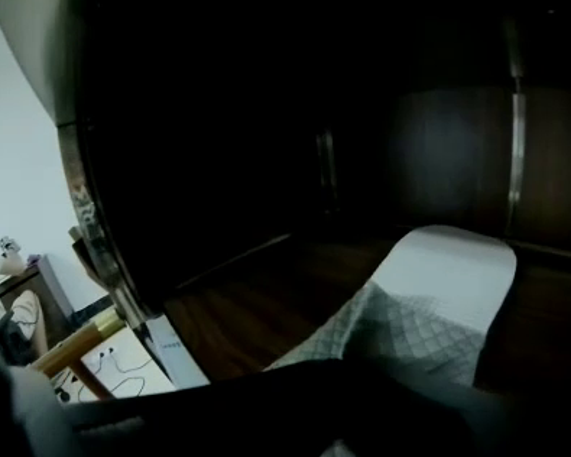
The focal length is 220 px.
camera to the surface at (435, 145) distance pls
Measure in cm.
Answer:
about 30.6 centimeters
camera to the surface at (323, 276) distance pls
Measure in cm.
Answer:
about 26.6 centimeters
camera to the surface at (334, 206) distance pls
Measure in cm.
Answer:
about 51.8 centimeters
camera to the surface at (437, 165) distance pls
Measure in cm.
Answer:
about 31.4 centimeters
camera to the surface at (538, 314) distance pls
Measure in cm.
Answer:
about 10.4 centimeters
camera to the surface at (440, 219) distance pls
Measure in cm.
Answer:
about 33.3 centimeters
